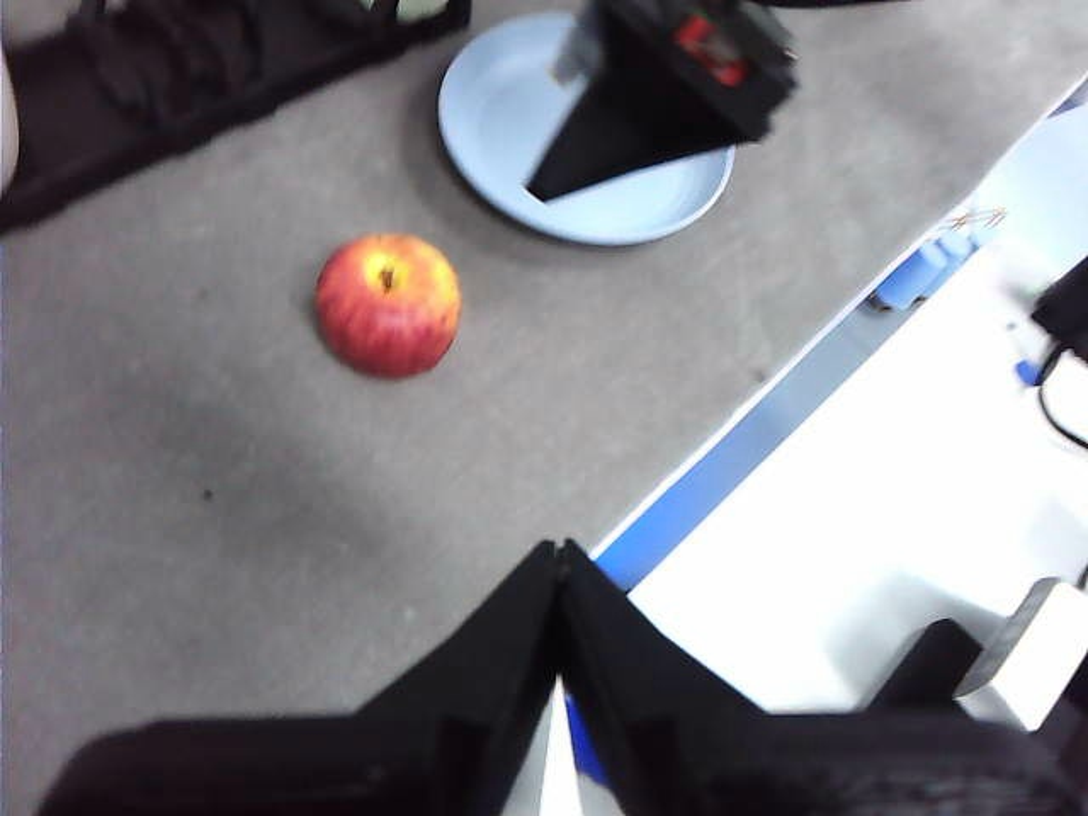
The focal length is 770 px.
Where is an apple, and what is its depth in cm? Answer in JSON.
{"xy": [388, 301], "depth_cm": 40.1}
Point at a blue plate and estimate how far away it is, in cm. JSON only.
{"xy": [509, 119], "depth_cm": 52.2}
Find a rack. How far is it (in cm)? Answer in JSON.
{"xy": [170, 84], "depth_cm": 46.8}
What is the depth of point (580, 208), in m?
0.50
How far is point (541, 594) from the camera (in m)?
0.11
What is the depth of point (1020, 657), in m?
0.31
